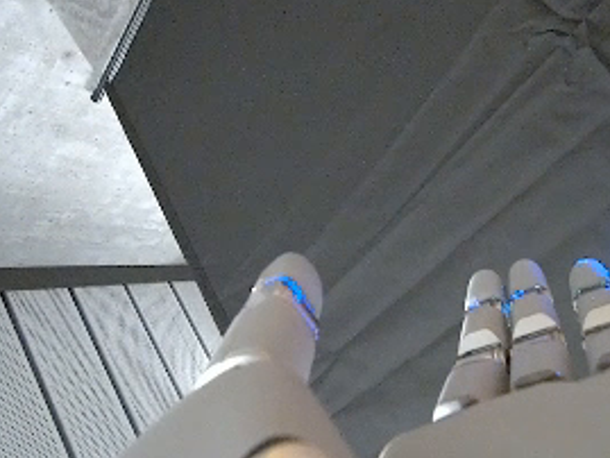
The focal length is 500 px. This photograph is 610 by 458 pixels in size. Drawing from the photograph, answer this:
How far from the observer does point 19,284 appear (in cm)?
167.3

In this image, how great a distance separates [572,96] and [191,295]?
177.1 centimetres

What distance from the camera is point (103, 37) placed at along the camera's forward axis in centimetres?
124.6

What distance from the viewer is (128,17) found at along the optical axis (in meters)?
1.239

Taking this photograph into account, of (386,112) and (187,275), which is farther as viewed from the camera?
(187,275)

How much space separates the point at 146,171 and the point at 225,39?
1.094 ft

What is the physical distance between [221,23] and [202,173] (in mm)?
269

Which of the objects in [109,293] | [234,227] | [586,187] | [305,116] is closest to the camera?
[586,187]

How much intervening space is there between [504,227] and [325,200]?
0.320 metres

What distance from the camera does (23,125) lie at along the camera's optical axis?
4.360ft

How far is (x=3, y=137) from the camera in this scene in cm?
132.5

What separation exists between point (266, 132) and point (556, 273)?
57.2cm

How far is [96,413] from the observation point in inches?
61.63

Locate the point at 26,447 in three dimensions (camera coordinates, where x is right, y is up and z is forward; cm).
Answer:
(-66.9, -50.3, 138.5)

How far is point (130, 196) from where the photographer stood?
5.664ft

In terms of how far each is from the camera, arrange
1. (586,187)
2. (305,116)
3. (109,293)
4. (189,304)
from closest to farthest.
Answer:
1. (586,187)
2. (305,116)
3. (109,293)
4. (189,304)

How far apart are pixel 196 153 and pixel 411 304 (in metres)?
0.561

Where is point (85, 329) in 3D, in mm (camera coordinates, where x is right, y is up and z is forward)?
(-659, -294, 1720)

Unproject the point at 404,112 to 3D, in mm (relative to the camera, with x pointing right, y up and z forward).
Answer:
(160, 167, 776)

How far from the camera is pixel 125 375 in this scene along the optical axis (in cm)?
171.2

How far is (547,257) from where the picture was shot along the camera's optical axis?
636mm

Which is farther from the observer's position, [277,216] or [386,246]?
[277,216]

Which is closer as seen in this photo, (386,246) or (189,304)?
(386,246)
